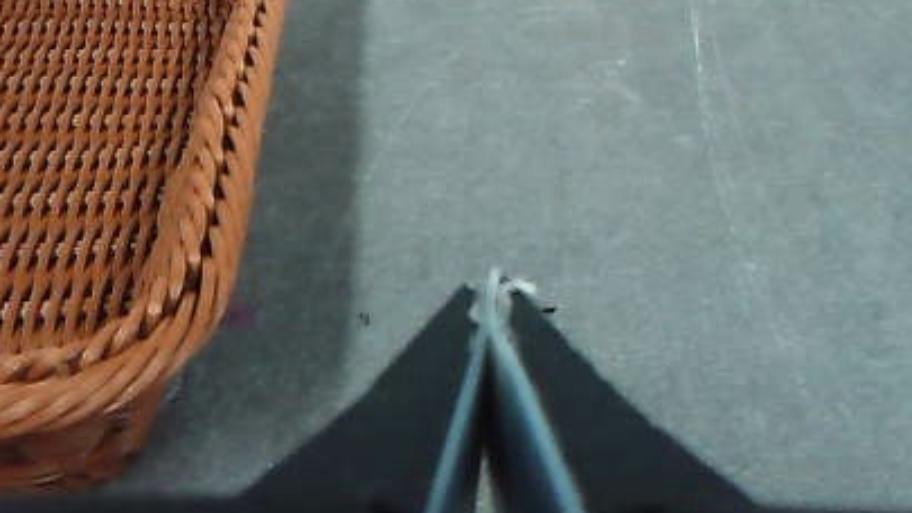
depth to the basket located at (12, 118): 34.9 centimetres
the basket located at (12, 118) left or right of hand: Left
